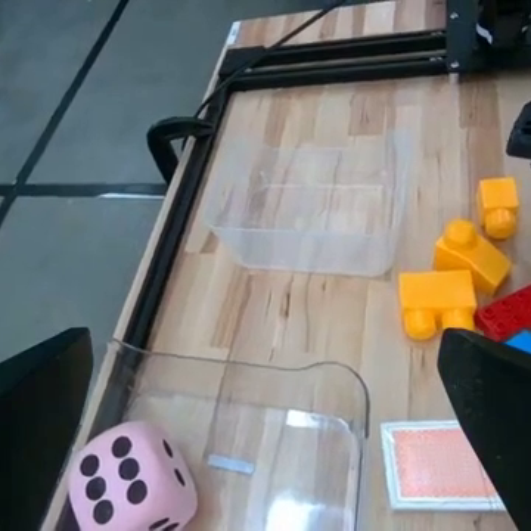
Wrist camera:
### Would the horizontal pixel coordinate of the centre be larger than that of the yellow brick located at (465,251)?
no

### Want the pink die located at (130,486) farther from the image centre? Push it from which side, left or right?
right

### Suppose the pink die located at (130,486) is pushed on its right side, camera view. Does it slide toward the yellow brick located at (465,251)?
no

### If y counts upward from the bottom of the image, does max(y of the pink die located at (130,486), y of the yellow brick located at (465,251)) equal the y of the pink die located at (130,486)?
no

